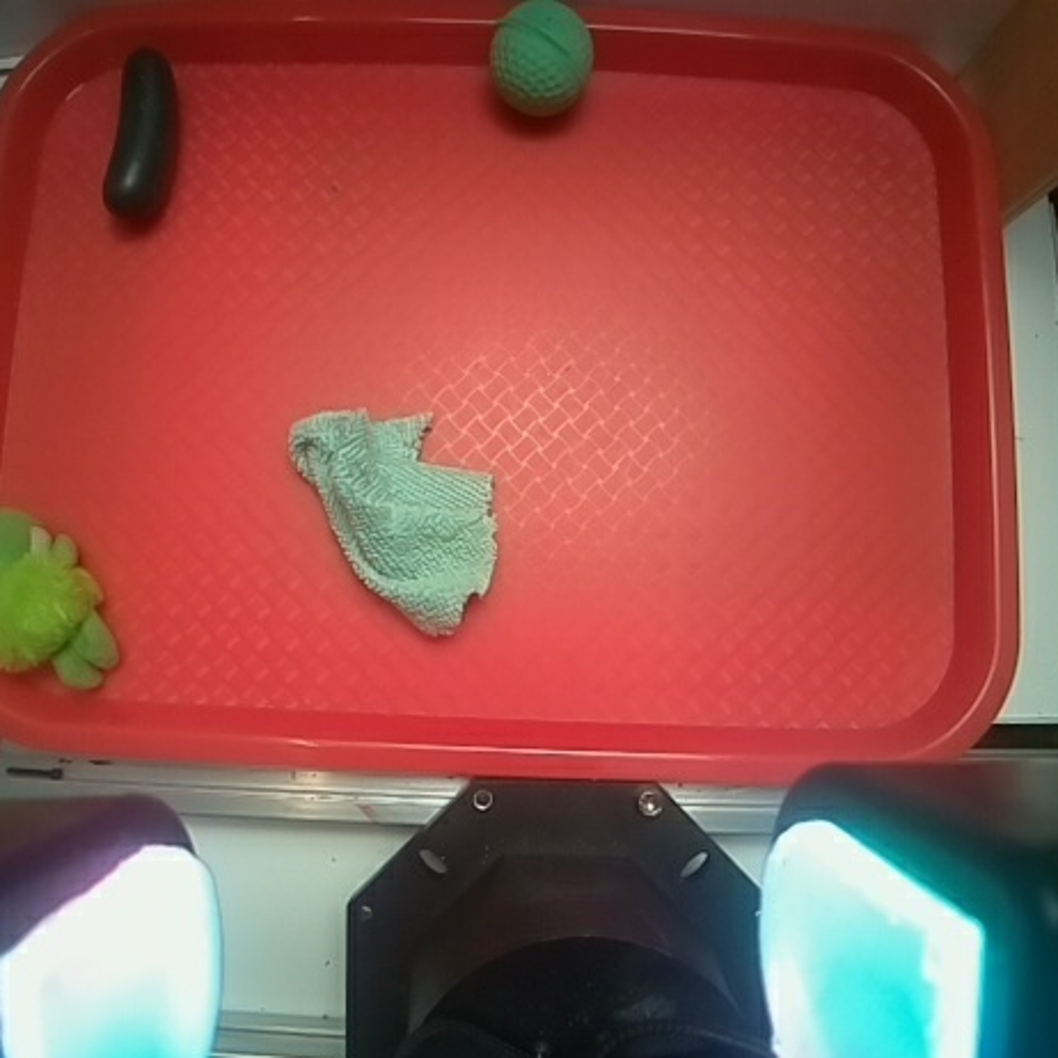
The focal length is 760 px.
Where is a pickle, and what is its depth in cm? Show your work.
Pixel: (138, 136)
Edge pixels: (117, 134), (178, 144)
Apparent size = sqrt((178 - 117)^2 + (144 - 134)^2) = 62 px
Actual size ≈ 2.4 cm
Distance from the camera = focal length * actual size / apparent size = 760 * 2.4 / 62 = 29.4 cm
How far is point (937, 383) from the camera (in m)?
0.298
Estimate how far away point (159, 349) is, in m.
0.306
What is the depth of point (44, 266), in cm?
31.1
